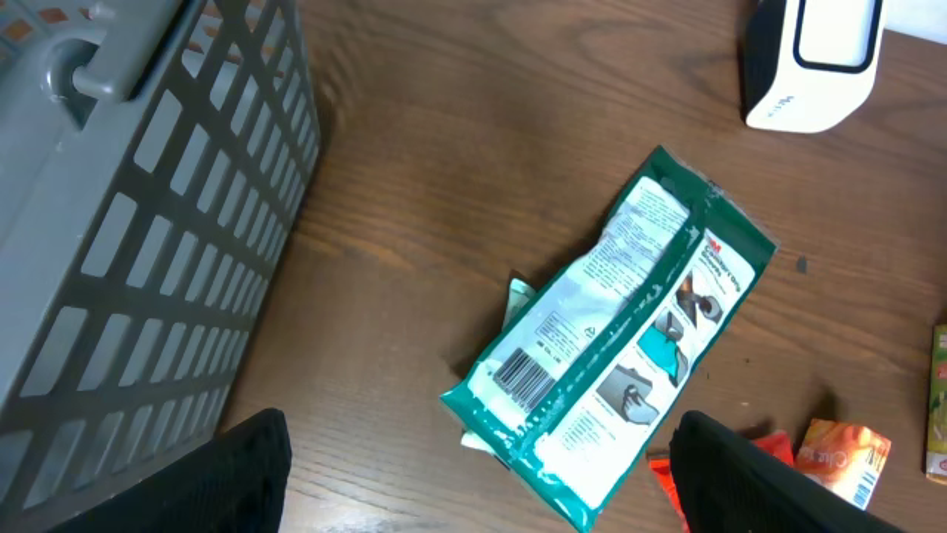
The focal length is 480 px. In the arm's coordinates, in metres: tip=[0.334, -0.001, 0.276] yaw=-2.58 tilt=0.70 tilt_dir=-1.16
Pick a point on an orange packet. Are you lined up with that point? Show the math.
Orange packet: pixel (844, 452)
Spot straight below the gripper: (428, 394)
Error right in the image ≈ 0.303 m
Error up in the image ≈ -0.038 m
Image right, in the arm's axes = (cos(yaw), sin(yaw)) = (cos(-2.58), sin(-2.58)) = (-0.846, -0.533)
Image up, in the arm's axes = (-sin(yaw), cos(yaw)) = (0.533, -0.846)
Move = error right · image right + error up · image up = 0.303 · (-0.846, -0.533) + (-0.038) · (0.533, -0.846) = (-0.277, -0.129) m
Goal = tip + move = (0.334, -0.001) + (-0.277, -0.129) = (0.057, -0.130) m
Length of the move = √((-0.277)² + (-0.129)²) = 0.306 m
Lined up (within 0.02 m)? 0.306 ≥ 0.02, so no
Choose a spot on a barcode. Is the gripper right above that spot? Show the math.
Barcode: pixel (524, 379)
Spot straight below the gripper: (428, 394)
Error right in the image ≈ 0.065 m
Error up in the image ≈ 0.011 m
Image right, in the arm's axes = (cos(yaw), sin(yaw)) = (cos(-2.58), sin(-2.58)) = (-0.846, -0.533)
Image up, in the arm's axes = (-sin(yaw), cos(yaw)) = (0.533, -0.846)
Move = error right · image right + error up · image up = 0.065 · (-0.846, -0.533) + 0.011 · (0.533, -0.846) = (-0.049, -0.044) m
Goal = tip + move = (0.334, -0.001) + (-0.049, -0.044) = (0.285, -0.045) m
Length of the move = √((-0.049)² + (-0.044)²) = 0.066 m
Lined up (within 0.02 m)? 0.066 ≥ 0.02, so no
